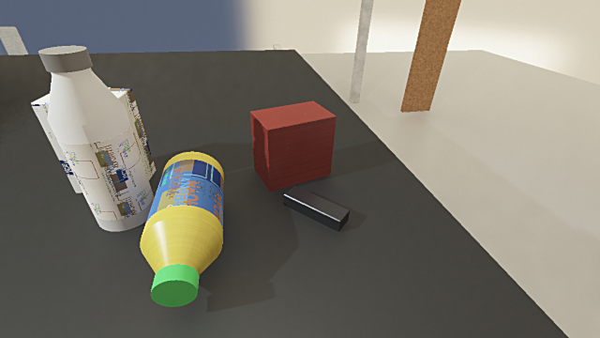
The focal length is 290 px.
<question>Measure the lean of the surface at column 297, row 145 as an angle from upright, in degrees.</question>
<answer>0</answer>
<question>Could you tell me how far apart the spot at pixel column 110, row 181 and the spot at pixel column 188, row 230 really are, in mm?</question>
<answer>101</answer>
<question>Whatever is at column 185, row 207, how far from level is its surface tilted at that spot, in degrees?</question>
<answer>11</answer>
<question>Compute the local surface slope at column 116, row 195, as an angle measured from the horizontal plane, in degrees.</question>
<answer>90</answer>
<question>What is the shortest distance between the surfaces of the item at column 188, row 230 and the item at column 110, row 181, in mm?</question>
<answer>13</answer>
